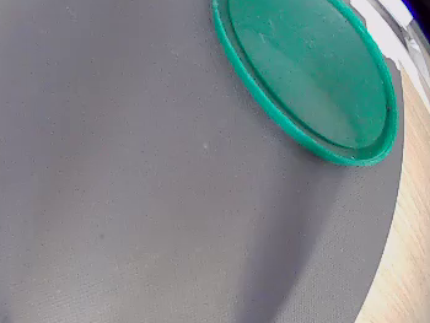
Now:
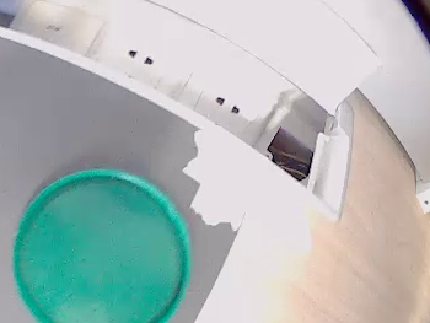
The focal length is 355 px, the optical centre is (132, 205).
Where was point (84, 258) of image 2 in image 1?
[304, 37]
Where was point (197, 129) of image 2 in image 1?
out of view
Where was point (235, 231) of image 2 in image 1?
[399, 72]
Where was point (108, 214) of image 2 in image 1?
[312, 5]
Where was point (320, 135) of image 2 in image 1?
[406, 39]
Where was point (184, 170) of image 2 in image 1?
[350, 4]
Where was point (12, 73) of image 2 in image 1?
out of view
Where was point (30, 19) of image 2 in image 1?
out of view
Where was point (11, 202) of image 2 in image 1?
out of view
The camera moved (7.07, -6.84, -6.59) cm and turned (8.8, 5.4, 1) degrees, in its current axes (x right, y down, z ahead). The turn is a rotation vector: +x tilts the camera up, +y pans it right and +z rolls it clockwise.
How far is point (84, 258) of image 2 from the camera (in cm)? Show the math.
Match in image 1: (304, 37)
Lens distortion: too large to triangulate
Depth by eye ≈ 16.4 cm
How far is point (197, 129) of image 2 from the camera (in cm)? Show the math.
Match in image 1: out of view, so can't triangulate
Depth by eye ≈ 18.8 cm
